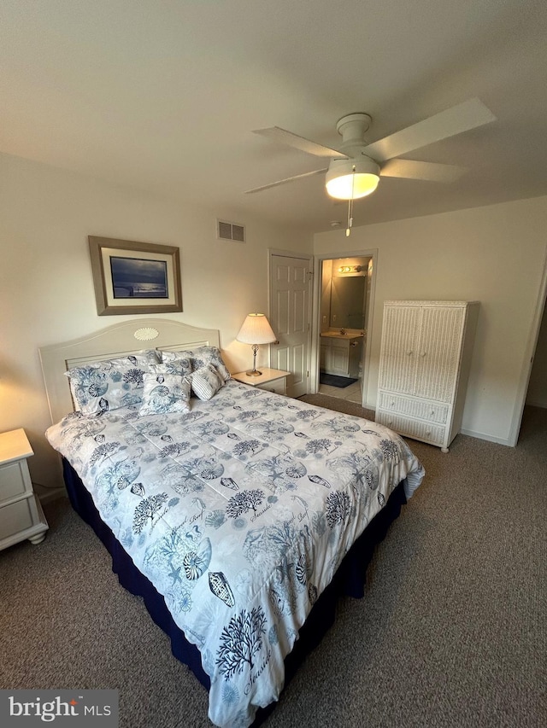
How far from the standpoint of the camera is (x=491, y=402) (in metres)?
3.20

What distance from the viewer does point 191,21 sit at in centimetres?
101

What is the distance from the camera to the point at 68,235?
222cm

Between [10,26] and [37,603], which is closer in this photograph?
[10,26]

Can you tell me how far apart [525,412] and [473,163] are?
3.53 meters

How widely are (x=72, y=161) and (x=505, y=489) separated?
4.09m

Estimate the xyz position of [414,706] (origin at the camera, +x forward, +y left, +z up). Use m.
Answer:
(1.15, -0.55, -1.34)

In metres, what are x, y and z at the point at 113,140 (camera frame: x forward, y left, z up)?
(1.75, 0.95, 1.33)

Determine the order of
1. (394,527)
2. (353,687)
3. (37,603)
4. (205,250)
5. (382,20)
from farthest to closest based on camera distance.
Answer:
(205,250) > (394,527) > (37,603) > (353,687) > (382,20)

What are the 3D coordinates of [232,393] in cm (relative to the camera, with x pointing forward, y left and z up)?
(262, 36, -26)

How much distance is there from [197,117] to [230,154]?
412mm

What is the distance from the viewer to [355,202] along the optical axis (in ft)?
9.37

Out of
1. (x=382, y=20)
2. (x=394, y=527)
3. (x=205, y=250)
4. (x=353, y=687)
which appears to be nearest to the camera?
(x=382, y=20)

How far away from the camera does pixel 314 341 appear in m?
4.60

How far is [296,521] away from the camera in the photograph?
1.16 meters

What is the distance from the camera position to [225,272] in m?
3.24

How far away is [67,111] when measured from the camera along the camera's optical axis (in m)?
1.49

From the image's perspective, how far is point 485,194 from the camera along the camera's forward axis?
2.63 meters

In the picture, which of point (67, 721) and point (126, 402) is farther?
point (126, 402)

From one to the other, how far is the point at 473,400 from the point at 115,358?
3.68m

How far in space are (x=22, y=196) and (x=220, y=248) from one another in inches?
63.7

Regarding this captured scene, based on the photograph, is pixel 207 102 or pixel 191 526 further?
pixel 207 102

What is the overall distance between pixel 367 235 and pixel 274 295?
1.42 metres
